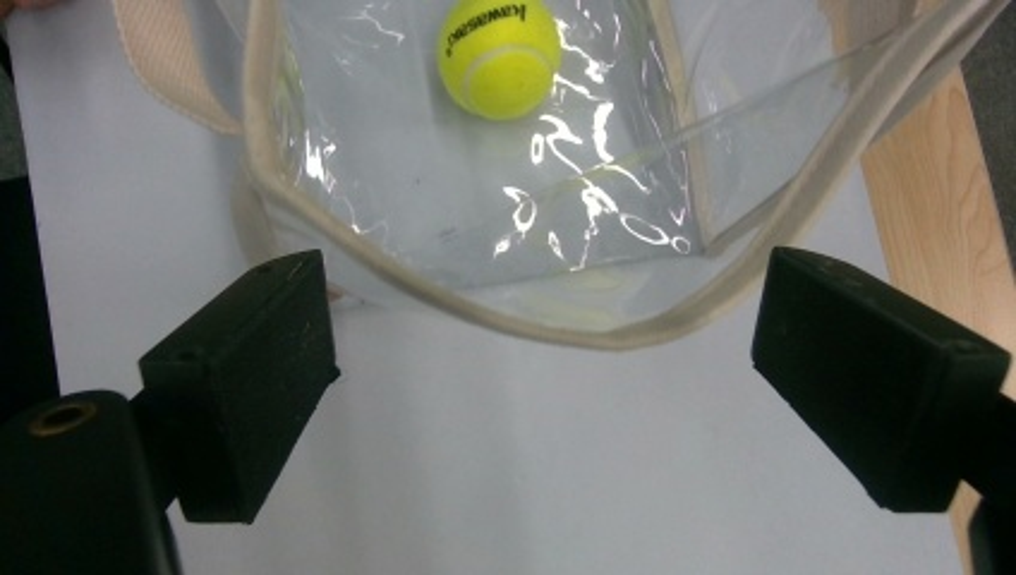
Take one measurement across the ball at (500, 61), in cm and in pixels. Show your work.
Physical size ~ 6.5 cm
Endpoints: (437, 61), (559, 61)
Size in pixels = 559 - 437 = 122 px
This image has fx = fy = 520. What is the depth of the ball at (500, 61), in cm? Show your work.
Depth = focal length * physical size / size in pixels = 520 * 6.5 / 122 = 27.7 cm
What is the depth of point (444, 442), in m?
0.304
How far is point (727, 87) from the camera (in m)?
0.323
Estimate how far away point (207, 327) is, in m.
0.070
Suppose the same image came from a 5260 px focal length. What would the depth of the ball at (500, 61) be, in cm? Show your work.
Depth = focal length * physical size / size in pixels = 5260 * 6.5 / 122 = 280.2 cm
